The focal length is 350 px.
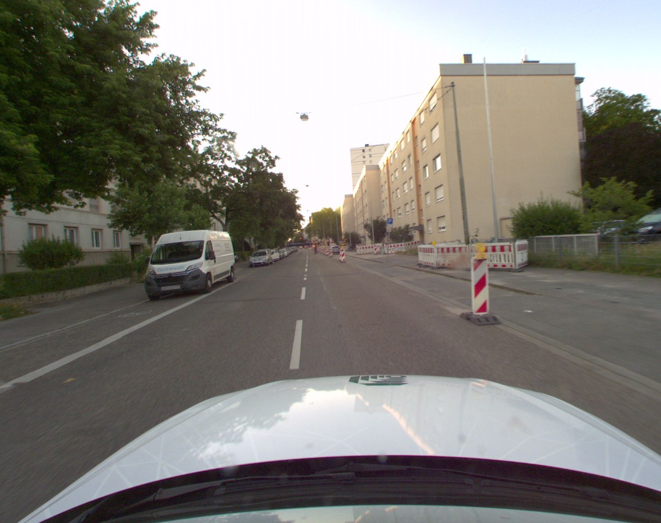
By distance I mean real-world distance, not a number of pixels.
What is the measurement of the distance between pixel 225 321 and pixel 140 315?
124 inches

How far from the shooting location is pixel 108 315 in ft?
35.5

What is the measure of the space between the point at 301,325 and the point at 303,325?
77 millimetres

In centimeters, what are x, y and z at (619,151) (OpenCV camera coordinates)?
(2397, -896, 2580)

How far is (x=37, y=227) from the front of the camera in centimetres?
2520

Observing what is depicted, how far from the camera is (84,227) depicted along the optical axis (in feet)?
97.1

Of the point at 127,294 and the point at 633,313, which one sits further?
the point at 127,294

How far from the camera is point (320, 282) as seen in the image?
15272 millimetres

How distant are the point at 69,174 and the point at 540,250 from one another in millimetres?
18179

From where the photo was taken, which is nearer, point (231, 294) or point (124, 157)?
point (124, 157)

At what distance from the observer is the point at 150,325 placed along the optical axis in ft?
26.4

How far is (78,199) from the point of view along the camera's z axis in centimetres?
1182

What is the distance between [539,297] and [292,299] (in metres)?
6.62

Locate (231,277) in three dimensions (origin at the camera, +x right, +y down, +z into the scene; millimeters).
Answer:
(-4574, 707, 17450)

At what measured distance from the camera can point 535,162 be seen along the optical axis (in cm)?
2809

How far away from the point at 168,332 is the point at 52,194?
847 centimetres

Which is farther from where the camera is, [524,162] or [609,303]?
[524,162]

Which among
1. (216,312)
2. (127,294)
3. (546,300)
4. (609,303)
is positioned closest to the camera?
(609,303)

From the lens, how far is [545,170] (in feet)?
92.3

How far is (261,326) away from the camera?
288 inches

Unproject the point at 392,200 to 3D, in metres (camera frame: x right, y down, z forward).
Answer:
(10.09, -9.54, 54.33)

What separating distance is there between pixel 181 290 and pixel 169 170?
4039 mm

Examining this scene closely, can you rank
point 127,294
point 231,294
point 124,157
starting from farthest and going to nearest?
point 127,294 > point 231,294 > point 124,157
